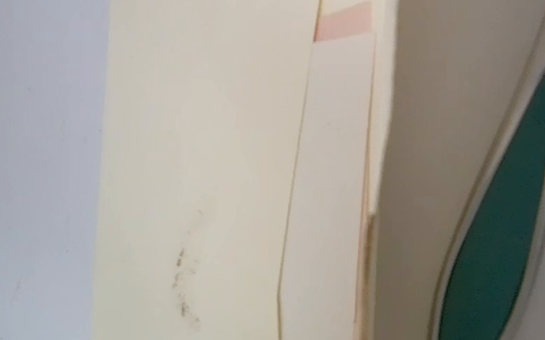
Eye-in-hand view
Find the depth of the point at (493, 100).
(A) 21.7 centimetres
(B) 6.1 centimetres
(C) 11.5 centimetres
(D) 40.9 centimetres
C
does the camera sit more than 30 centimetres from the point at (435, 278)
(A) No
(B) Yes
A
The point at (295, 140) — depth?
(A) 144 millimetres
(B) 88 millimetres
A
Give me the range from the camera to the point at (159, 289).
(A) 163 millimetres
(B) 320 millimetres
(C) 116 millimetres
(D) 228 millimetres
A
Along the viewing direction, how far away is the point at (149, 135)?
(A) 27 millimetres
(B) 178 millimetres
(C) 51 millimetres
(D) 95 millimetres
B
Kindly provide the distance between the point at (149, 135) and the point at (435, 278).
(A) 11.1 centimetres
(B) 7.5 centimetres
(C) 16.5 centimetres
A
